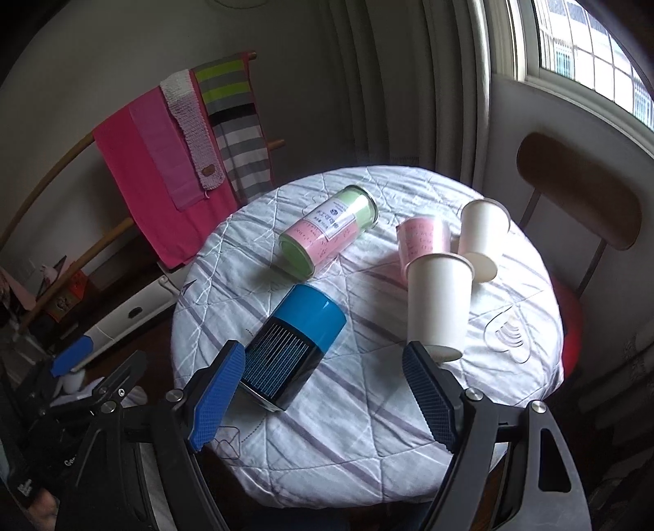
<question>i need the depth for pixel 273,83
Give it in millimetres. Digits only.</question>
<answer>1004</answer>
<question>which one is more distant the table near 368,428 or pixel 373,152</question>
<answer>pixel 373,152</answer>
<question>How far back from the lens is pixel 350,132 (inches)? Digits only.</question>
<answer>48.7</answer>
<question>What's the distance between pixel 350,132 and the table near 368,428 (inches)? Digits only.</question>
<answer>56.1</answer>
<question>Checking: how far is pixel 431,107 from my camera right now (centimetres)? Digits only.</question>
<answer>67.8</answer>
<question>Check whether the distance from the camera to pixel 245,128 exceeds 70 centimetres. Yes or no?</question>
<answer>yes</answer>
